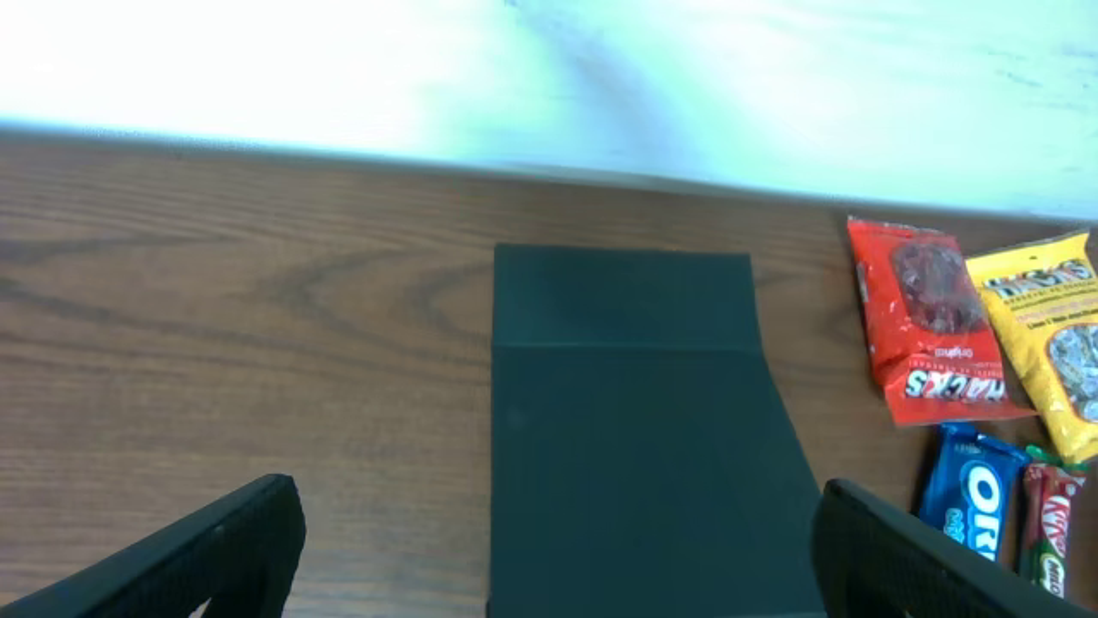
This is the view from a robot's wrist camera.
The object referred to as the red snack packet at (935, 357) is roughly 15.6 centimeters long.
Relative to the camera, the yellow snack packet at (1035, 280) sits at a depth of 44.9 centimeters.
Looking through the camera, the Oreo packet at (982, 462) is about 38.0 centimeters away.
